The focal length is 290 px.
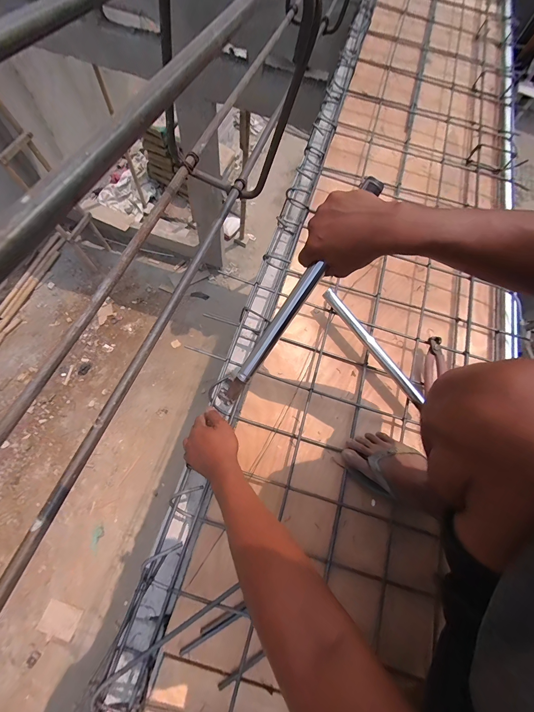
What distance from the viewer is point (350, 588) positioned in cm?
53.1

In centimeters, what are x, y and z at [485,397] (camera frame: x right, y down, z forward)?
(15.9, 3.1, 21.2)

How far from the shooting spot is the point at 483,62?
121.9 centimetres

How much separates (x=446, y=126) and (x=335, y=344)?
96.1cm

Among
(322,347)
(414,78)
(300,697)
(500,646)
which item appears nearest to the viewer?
(500,646)

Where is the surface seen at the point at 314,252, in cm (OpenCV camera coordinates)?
(6.1, -13.5, 37.9)

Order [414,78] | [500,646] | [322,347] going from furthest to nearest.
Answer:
[414,78]
[322,347]
[500,646]

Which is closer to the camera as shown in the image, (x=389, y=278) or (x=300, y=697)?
(x=300, y=697)

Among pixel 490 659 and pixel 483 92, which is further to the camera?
pixel 483 92

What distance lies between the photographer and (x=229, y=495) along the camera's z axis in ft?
1.263

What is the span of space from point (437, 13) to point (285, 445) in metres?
2.207

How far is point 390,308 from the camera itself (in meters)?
0.753

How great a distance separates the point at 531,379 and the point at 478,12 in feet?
7.506

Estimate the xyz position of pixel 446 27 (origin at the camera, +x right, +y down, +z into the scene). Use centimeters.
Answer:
(84.9, -155.1, 137.7)

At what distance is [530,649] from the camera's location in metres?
0.174

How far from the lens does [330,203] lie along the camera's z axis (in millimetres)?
355

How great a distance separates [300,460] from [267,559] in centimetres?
30.3

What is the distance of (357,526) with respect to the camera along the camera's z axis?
568 millimetres

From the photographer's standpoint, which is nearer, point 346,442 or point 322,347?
point 346,442

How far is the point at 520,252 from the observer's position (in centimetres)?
29.9

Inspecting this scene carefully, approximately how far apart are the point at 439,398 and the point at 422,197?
920 mm

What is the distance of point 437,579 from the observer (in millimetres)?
558

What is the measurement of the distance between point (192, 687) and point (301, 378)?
57.0 centimetres
